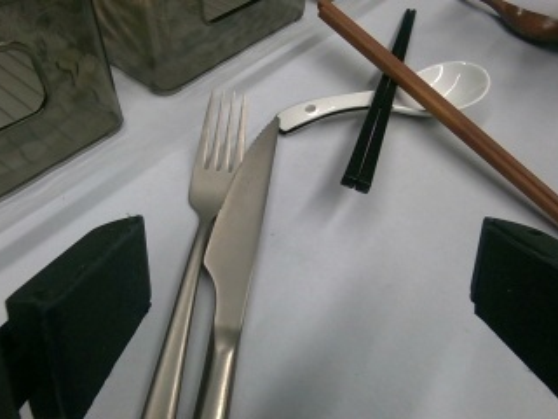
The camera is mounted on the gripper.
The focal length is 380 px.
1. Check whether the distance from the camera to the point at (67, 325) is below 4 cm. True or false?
False.
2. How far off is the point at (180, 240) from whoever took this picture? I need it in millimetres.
166 mm.
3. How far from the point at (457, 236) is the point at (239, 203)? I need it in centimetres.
10.6 cm.
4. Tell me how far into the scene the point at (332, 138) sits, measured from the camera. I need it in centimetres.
21.6 cm.
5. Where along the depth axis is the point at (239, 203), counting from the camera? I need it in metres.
0.173 m.
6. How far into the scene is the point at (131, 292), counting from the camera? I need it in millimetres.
83 mm.
